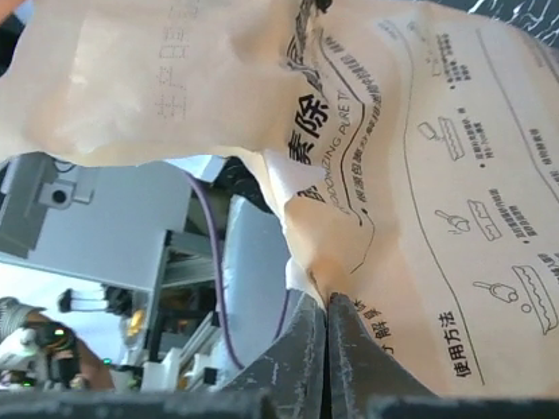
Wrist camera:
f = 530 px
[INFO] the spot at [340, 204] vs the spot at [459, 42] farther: The spot at [459, 42]
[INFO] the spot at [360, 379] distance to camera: 8.3 centimetres
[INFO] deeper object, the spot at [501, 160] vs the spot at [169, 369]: The spot at [169, 369]
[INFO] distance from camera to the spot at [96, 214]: 266.1 centimetres
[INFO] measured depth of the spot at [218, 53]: 17.0 centimetres
